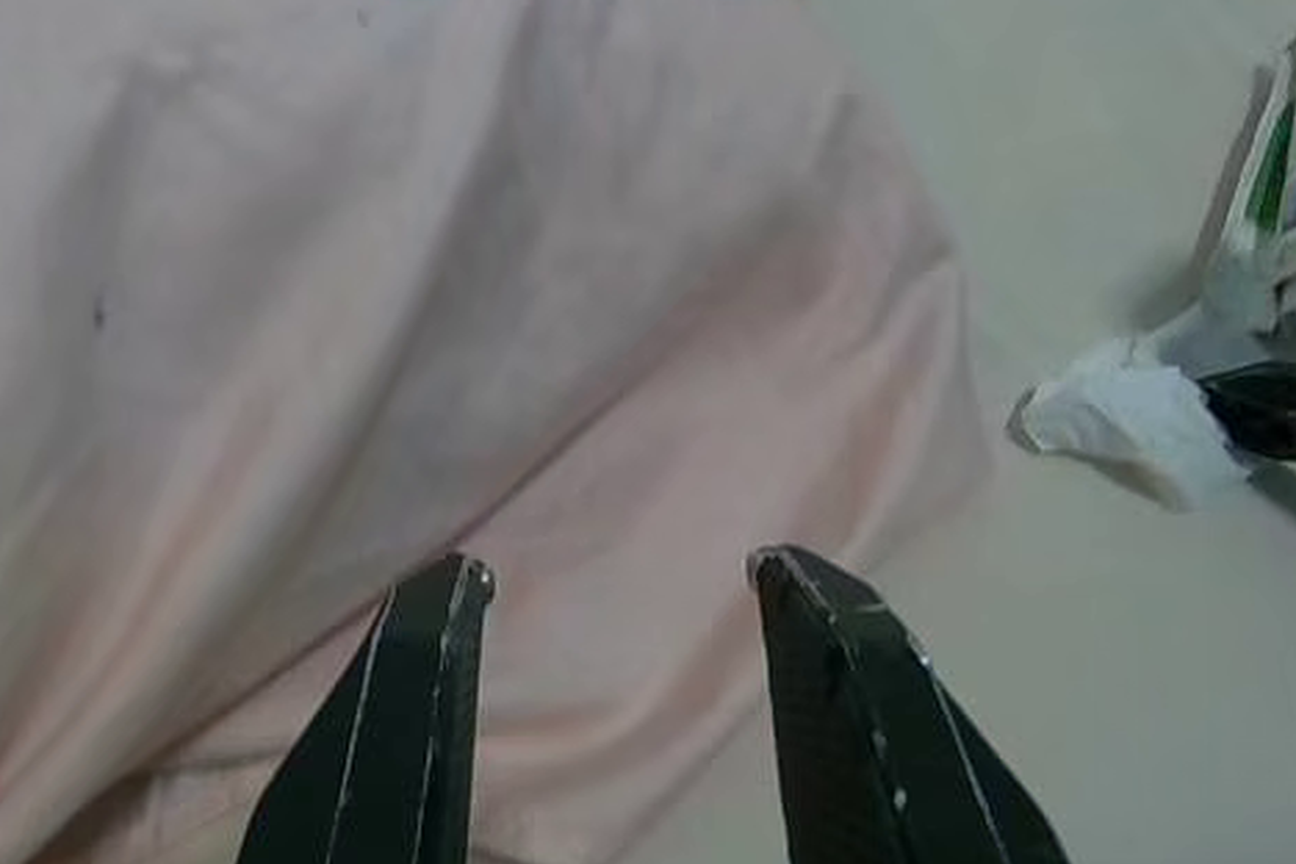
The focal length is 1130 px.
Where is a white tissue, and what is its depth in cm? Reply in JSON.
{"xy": [1122, 405], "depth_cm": 32.0}
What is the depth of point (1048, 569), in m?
0.291
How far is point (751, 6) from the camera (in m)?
0.260
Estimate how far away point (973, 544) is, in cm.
29.3
